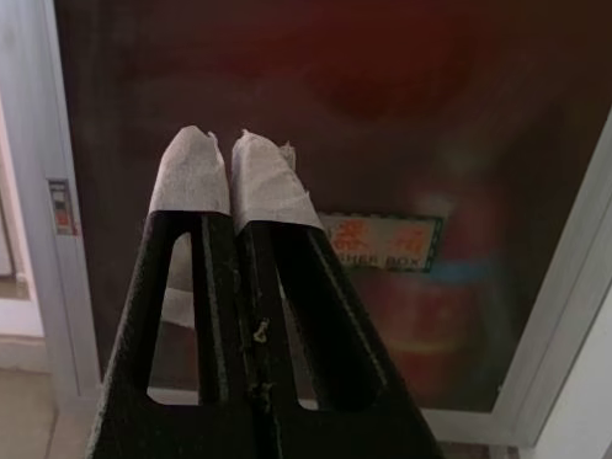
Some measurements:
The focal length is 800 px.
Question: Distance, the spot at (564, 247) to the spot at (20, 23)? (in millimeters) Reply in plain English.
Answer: The distance is about 638 millimetres.

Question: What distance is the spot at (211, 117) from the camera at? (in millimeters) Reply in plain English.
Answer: The spot at (211, 117) sits about 853 millimetres away.

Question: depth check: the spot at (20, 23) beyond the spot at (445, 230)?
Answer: Nope.

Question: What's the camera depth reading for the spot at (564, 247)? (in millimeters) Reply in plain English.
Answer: Its depth is about 956 millimetres.

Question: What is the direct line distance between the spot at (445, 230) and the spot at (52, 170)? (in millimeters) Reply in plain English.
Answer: ~453 millimetres

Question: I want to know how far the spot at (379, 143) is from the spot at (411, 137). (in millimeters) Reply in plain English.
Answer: The distance is about 33 millimetres.

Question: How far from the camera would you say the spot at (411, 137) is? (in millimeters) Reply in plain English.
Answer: I'd say 868 millimetres.

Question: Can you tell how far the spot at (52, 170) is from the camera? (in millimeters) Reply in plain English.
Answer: It's about 890 millimetres away.

